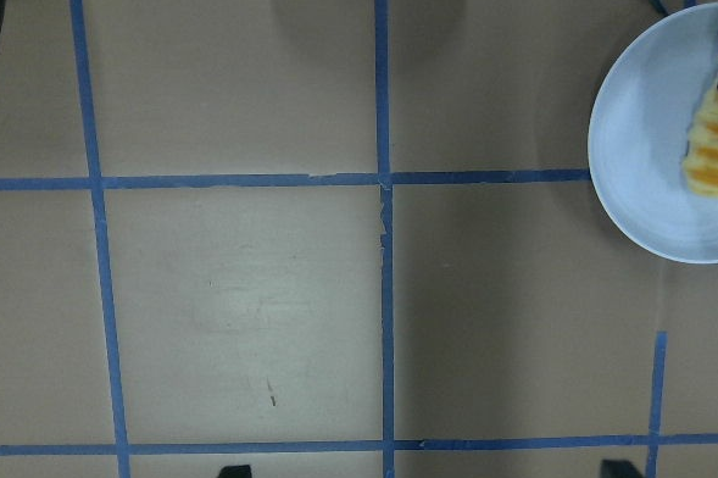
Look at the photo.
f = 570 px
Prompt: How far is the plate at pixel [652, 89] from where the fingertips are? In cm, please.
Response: 41.7

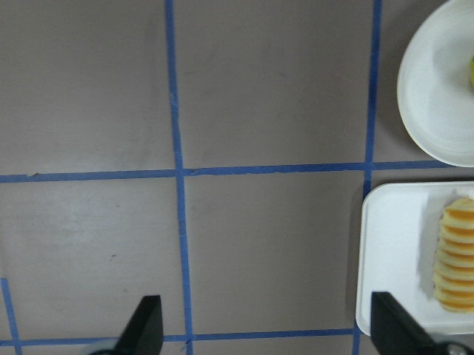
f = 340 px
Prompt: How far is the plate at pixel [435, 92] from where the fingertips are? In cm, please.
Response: 37.4

